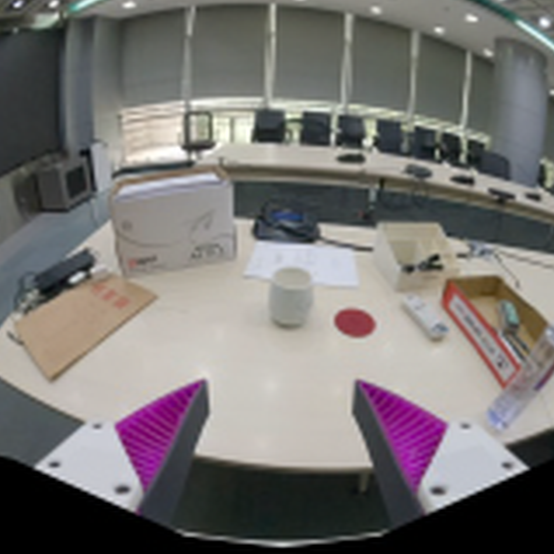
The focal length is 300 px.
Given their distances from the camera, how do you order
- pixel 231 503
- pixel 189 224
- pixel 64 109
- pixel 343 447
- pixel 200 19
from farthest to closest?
pixel 200 19 > pixel 64 109 > pixel 231 503 > pixel 189 224 > pixel 343 447

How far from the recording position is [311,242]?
0.95m

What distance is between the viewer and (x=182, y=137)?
15.011 ft

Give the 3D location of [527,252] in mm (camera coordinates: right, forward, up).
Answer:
(1113, 999, 101)

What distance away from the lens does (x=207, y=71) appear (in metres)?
4.16

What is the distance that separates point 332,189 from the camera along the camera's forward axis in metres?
2.48

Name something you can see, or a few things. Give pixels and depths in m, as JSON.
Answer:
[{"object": "brown board", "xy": [81, 322], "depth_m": 0.581}, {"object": "white table", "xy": [242, 371], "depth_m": 0.521}, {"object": "colourful box", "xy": [506, 329], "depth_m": 0.582}, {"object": "white printer-like box", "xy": [175, 221], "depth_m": 0.714}, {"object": "cardboard box", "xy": [416, 249], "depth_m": 0.795}, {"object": "small white cup", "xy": [290, 297], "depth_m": 0.575}]

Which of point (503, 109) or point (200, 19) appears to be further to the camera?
point (200, 19)

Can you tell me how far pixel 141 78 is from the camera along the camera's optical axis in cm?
403.4

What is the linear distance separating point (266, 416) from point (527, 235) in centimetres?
345.4

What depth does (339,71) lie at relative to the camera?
4.33m

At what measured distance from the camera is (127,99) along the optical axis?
4.21 meters

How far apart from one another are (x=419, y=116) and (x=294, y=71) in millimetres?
2570

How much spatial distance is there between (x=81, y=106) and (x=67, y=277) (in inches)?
169.78

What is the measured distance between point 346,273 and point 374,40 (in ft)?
17.96

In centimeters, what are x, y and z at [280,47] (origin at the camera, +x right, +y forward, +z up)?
(3.2, 403.1, 385.7)

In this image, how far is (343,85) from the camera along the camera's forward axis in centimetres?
448.9

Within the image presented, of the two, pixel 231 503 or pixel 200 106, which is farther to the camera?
pixel 200 106
